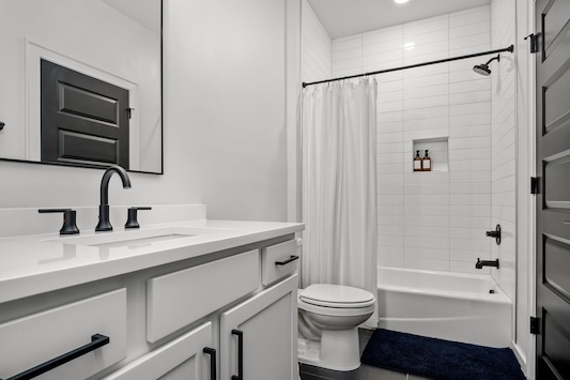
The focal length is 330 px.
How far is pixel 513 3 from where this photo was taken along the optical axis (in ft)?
6.67

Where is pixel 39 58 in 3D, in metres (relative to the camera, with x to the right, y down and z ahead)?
(-0.75, -0.40, 1.05)

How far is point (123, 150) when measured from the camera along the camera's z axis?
1293 mm

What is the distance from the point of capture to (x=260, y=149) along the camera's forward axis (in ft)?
7.26

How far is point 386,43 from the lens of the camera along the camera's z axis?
3.21 meters

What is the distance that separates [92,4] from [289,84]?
1510 mm

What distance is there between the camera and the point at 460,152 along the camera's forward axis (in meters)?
2.87

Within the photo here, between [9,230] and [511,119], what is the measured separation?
2547 mm

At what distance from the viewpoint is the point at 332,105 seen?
2431 millimetres

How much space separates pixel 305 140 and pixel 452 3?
1.77 m

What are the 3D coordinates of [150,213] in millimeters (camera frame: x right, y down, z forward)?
(-542, 96, 1356)

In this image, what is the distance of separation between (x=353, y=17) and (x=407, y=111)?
3.24 ft

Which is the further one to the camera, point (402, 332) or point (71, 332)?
point (402, 332)

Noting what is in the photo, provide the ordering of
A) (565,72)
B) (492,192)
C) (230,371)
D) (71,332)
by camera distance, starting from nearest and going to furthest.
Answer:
(71,332) → (230,371) → (565,72) → (492,192)

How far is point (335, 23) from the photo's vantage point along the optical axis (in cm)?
314

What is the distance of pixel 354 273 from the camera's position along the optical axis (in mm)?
2288

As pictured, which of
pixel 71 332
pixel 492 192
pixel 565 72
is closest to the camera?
pixel 71 332

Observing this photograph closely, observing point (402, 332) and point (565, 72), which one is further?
point (402, 332)

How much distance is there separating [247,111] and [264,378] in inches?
58.6

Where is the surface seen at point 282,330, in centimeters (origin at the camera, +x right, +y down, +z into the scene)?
(-1, 54, 126)

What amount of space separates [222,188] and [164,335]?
1137 mm

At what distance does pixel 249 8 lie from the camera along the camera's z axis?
2123mm

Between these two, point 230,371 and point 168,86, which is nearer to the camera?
point 230,371
